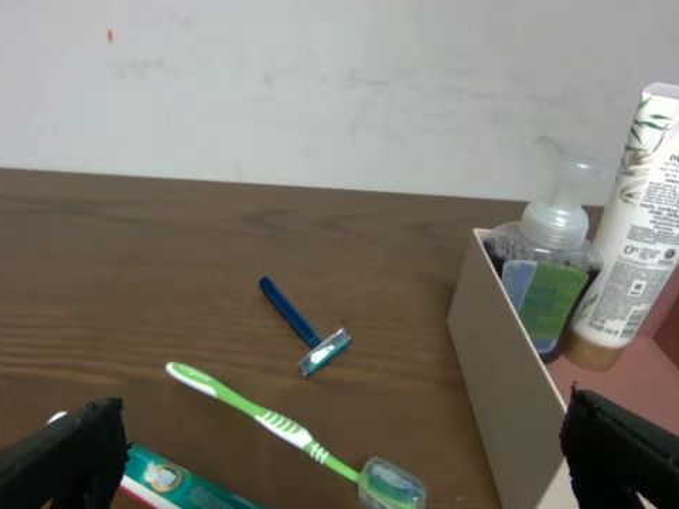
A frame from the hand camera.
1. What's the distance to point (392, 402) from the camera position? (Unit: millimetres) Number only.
315
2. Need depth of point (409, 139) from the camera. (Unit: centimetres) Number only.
59
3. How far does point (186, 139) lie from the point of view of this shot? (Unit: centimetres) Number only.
57
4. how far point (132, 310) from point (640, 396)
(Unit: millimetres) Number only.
399
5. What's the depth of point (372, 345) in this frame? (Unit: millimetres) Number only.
363
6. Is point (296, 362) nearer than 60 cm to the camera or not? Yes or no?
Yes
